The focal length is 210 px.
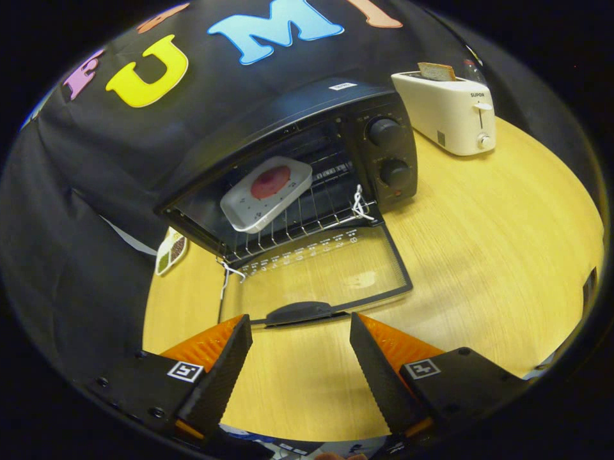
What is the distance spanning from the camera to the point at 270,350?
8.94 inches

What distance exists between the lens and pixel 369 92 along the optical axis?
14.9 cm

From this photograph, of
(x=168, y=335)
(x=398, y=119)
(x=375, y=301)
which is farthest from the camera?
(x=168, y=335)

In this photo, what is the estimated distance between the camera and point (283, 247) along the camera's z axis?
0.33 meters

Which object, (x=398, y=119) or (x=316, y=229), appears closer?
(x=398, y=119)

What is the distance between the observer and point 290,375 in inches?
7.48

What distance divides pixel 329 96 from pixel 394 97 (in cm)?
7.5

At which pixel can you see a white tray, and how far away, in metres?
[265, 195], 0.323 metres

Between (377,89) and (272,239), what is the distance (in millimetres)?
257

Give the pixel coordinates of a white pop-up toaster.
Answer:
(451, 111)

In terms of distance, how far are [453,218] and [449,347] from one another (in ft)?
0.65

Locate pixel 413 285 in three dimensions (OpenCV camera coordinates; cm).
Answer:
(12.7, 7.4, 21.3)

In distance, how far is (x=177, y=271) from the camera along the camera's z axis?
0.46 metres

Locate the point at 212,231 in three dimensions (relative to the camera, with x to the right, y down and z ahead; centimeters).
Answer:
(-15.1, 0.3, 30.7)

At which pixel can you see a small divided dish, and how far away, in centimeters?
(171,251), 49.9 centimeters

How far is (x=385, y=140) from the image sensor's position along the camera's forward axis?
17.3cm

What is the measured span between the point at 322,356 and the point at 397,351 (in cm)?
15.3

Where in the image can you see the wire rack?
[310,217]

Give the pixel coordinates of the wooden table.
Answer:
[495, 243]

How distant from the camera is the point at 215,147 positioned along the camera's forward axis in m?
0.24

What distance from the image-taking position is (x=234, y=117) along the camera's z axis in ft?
1.70

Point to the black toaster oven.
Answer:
(336, 146)

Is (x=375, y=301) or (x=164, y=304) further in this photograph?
(x=164, y=304)
